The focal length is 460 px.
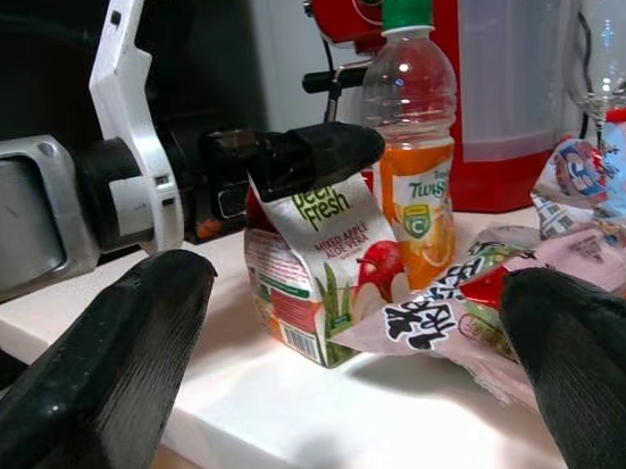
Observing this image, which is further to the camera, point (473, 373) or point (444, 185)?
point (444, 185)

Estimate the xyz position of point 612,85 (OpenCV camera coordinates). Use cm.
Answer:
(29.6, -14.7, 44.6)

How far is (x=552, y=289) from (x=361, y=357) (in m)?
0.167

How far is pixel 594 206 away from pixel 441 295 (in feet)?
0.254

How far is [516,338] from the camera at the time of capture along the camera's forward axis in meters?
0.098

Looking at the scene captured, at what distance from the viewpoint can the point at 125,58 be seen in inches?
6.92

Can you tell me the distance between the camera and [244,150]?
0.193 m

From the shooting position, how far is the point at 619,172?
0.190 metres

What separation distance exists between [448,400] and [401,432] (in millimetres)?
27

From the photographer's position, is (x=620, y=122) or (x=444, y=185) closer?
(x=620, y=122)

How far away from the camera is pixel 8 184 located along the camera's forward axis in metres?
0.153

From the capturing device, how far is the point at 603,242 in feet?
0.571

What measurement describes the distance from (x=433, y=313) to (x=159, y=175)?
13.4 cm

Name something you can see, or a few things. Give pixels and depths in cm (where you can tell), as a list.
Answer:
- small red-and-green juice carton (302, 268): 22.5 cm
- clear plastic orange-drink bottle (415, 137)

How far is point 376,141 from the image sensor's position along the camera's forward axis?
0.226m

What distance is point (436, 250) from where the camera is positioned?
28.8cm

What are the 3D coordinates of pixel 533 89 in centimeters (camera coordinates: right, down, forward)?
(20.4, -13.5, 42.1)

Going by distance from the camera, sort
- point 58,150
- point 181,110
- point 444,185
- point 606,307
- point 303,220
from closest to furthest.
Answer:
1. point 606,307
2. point 58,150
3. point 181,110
4. point 303,220
5. point 444,185
